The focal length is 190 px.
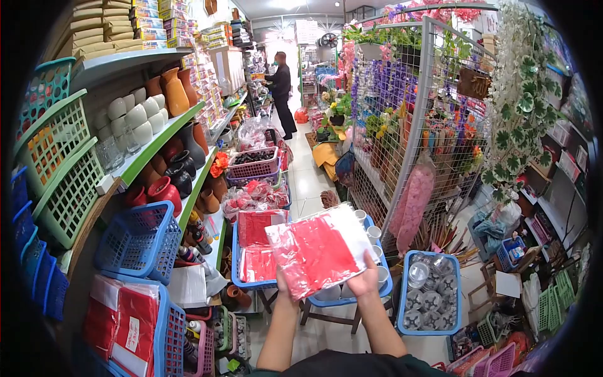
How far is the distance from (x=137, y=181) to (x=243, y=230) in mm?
583

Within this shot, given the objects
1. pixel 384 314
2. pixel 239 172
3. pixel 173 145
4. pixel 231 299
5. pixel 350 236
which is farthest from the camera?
pixel 239 172

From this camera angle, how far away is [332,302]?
1.880 feet

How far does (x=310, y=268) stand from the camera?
0.422 meters

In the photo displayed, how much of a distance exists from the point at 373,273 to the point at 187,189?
0.877 meters

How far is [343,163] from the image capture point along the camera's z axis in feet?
5.923

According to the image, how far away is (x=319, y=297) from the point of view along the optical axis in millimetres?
604

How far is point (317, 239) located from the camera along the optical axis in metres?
0.464

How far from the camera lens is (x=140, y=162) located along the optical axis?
458mm

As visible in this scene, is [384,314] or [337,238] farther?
[337,238]

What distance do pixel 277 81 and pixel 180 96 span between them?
7.085 feet

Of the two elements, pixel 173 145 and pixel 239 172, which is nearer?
pixel 173 145

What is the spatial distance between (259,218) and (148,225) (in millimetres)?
567

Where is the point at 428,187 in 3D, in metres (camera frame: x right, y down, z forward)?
(0.615, 0.003, 0.828)

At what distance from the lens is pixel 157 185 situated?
0.672 metres

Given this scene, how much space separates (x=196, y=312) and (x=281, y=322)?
2.102ft

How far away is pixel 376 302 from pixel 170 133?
1000 millimetres

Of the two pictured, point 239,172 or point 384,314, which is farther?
point 239,172

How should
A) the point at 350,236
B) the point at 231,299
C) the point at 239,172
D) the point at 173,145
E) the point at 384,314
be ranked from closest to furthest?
the point at 384,314 → the point at 350,236 → the point at 173,145 → the point at 231,299 → the point at 239,172

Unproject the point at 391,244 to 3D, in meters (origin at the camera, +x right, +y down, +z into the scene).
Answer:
(0.644, 0.431, 1.303)

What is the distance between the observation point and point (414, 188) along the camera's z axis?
841mm

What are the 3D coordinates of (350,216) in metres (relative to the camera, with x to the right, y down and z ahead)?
(0.119, 0.079, 0.498)

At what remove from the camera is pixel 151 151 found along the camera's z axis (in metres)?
0.549
